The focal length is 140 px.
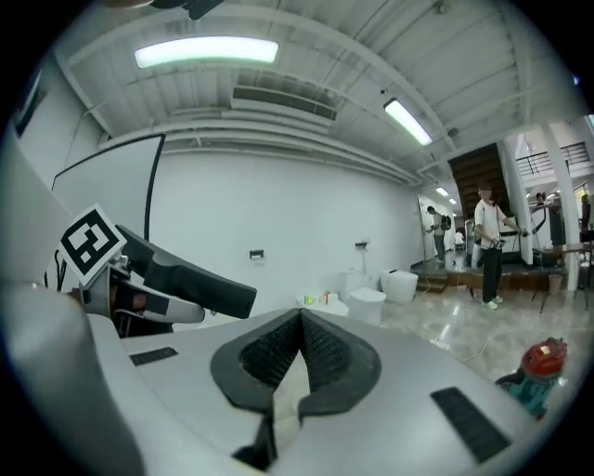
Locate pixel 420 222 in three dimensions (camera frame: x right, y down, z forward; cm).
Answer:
(368.1, -48.3, 351.1)

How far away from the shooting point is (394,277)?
215.9cm

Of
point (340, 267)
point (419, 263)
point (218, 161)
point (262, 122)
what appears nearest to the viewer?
point (262, 122)

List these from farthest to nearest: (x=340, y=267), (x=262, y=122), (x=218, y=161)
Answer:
(x=340, y=267)
(x=218, y=161)
(x=262, y=122)

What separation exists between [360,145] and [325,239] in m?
1.989

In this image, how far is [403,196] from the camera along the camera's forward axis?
10.639 ft

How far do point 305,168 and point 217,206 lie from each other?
1.453 meters

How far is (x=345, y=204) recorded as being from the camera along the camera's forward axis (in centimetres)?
237.6

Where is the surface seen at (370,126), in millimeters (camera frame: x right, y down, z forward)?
(1156, -1836, 1809)

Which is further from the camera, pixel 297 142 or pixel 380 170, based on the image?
pixel 380 170

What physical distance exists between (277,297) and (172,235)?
5.237 ft

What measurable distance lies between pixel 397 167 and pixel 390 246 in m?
1.721

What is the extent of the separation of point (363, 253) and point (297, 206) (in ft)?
4.810

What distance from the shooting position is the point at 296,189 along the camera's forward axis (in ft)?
6.720

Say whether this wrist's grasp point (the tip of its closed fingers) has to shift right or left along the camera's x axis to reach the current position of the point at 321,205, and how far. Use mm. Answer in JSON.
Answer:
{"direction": "right", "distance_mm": 342}

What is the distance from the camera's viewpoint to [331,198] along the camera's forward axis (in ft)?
7.464

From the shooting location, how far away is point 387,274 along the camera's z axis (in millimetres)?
2280

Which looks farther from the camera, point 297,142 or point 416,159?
point 416,159

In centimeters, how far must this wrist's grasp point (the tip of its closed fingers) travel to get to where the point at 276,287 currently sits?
184.7

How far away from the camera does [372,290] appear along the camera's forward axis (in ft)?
5.990

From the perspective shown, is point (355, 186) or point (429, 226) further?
point (429, 226)

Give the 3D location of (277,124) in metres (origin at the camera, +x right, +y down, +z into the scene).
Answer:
(-0.297, -1.443, 1.474)

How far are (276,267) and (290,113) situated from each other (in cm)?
196.5

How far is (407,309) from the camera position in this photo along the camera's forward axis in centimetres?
177.6

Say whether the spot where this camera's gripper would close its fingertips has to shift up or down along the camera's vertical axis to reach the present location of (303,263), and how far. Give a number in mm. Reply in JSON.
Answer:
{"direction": "down", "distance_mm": 308}

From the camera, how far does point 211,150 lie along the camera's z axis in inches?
60.93

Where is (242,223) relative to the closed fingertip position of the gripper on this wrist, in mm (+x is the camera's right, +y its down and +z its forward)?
(-738, -244, 1621)
